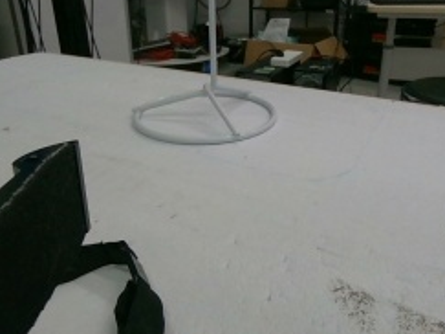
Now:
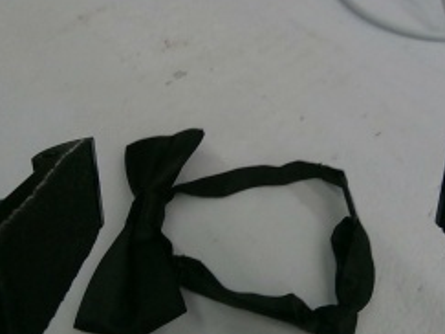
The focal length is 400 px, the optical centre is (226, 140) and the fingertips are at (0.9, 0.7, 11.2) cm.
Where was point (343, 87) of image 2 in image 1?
[140, 189]
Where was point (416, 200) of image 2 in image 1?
[213, 258]
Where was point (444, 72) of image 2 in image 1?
[232, 161]
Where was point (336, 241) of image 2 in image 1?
[119, 312]
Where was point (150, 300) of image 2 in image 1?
out of view
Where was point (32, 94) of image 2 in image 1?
out of view
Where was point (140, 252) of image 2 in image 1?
out of view
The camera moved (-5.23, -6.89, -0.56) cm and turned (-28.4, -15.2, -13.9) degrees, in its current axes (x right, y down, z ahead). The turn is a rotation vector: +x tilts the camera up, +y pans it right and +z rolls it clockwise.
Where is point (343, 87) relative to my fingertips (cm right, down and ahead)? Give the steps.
Same point in image 1: (140, 189)
Lens distortion: small
Corrected for the turn = (140, 189) rotated by (28.4, 15.2, 13.9) degrees = (262, -25)
Parallax in y = -25 - 87 = -112 px
Pixels from centre = -25 - 140 = -165 px
Depth = (focal length * move down - pixels from centre * move ahead) / parallax = (400 * (-6.89) - (-165) * (-0.56)) / (-112) = (-2756 - 92.4) / (-112) = -2848.4 / (-112) = 25.4 cm
Right of the camera = (x - centre x) * depth / focal length = (343 - 226) * 25.4 / 400 = 7.4 cm
Down from the camera = (y - centre y) * depth / focal length = (87 - 140) * 25.4 / 400 = -3.4 cm
From the fingertips = (right, down, depth) - fingertips = (7.4, -3.4, 25.4) - (0.9, 0.7, 11.2) = (6.5, -4.1, 14.2) cm
Between the fingers? no
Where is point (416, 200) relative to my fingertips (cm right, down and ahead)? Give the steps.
Same point in image 1: (213, 258)
Lens distortion: small
Corrected for the turn = (213, 258) rotated by (28.4, 15.2, 13.9) degrees = (317, 63)
Parallax in y = 63 - 200 = -137 px
Pixels from centre = 63 - 140 = -77 px
Depth = (focal length * move down - pixels from centre * move ahead) / parallax = (400 * (-6.89) - (-77) * (-0.56)) / (-137) = (-2756 - 43.12) / (-137) = -2799.12 / (-137) = 20.4 cm
Right of the camera = (x - centre x) * depth / focal length = (416 - 226) * 20.4 / 400 = 9.7 cm
Down from the camera = (y - centre y) * depth / focal length = (200 - 140) * 20.4 / 400 = 3.1 cm
From the fingertips = (right, down, depth) - fingertips = (9.7, 3.1, 20.4) - (0.9, 0.7, 11.2) = (8.8, 2.4, 9.2) cm
Between the fingers? no
